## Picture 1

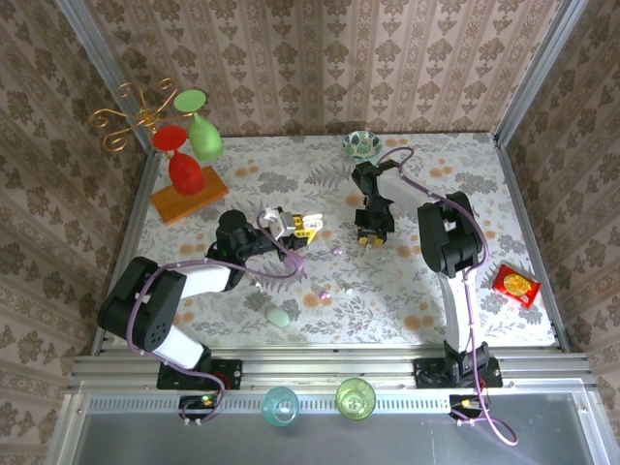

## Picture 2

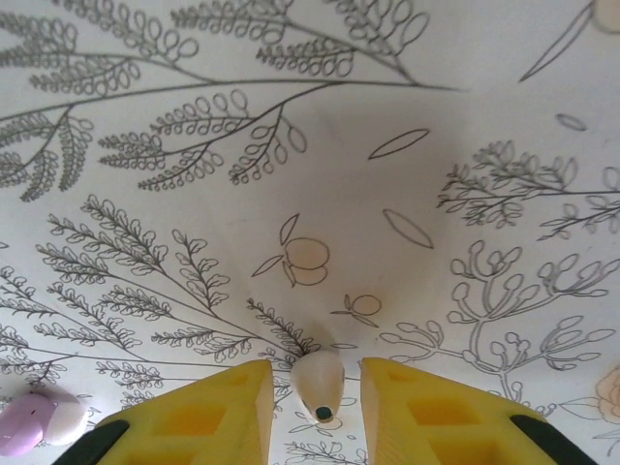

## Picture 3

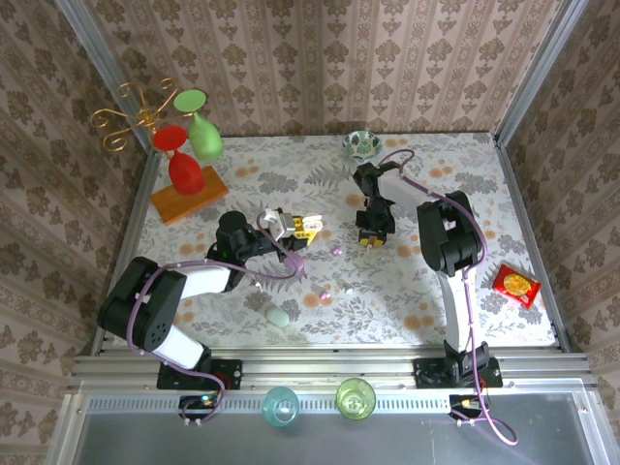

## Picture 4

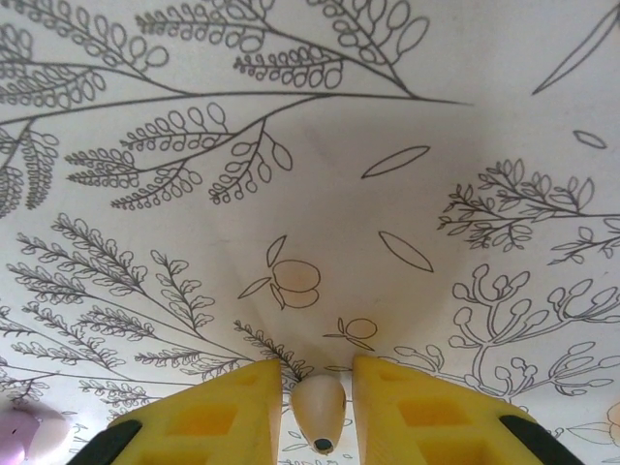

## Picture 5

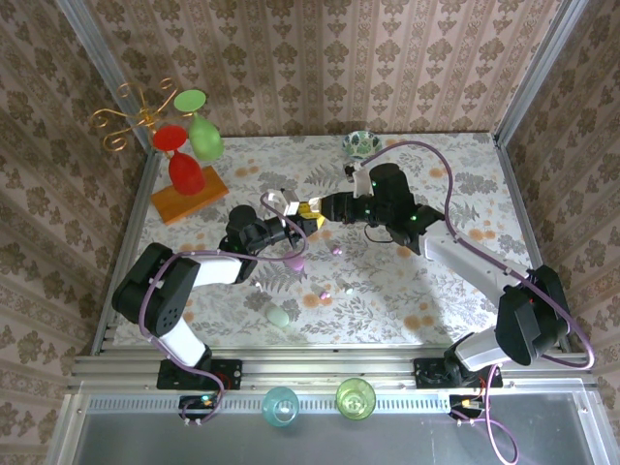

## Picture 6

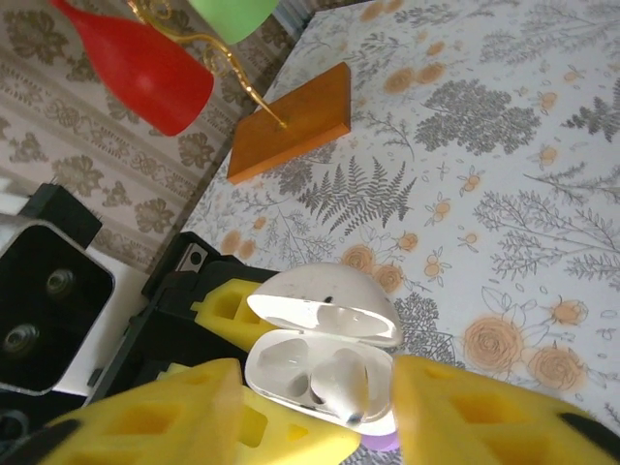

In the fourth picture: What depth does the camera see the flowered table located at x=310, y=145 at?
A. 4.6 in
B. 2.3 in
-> B.
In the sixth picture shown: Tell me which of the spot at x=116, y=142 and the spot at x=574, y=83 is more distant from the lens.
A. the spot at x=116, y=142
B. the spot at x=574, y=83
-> A.
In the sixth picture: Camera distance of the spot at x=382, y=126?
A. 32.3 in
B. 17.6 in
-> B.
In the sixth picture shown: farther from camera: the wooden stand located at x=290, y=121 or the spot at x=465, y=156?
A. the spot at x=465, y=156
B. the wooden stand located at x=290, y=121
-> B.
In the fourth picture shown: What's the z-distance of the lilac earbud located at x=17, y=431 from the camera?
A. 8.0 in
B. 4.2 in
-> B.
